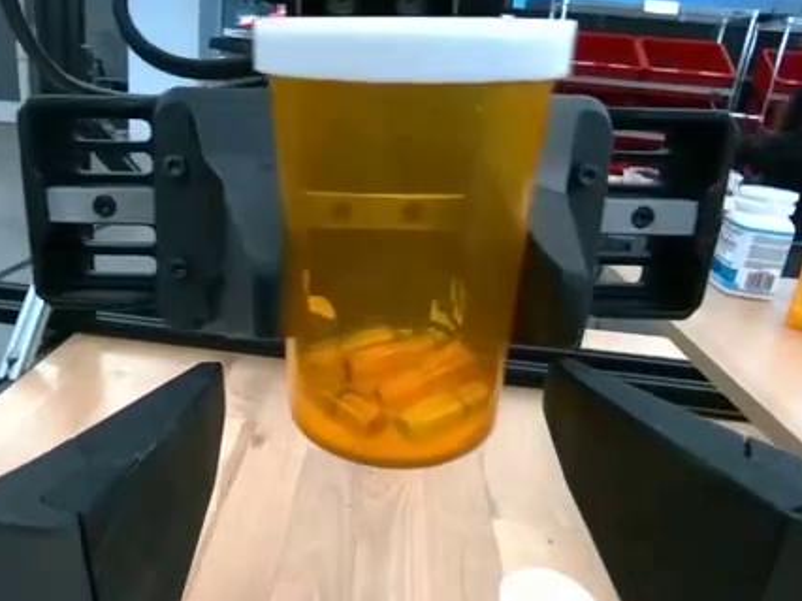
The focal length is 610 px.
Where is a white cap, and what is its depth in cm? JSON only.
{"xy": [403, 49], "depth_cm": 7.4}
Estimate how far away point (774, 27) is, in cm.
374.9
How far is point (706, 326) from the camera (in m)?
0.41
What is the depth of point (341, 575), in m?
0.37
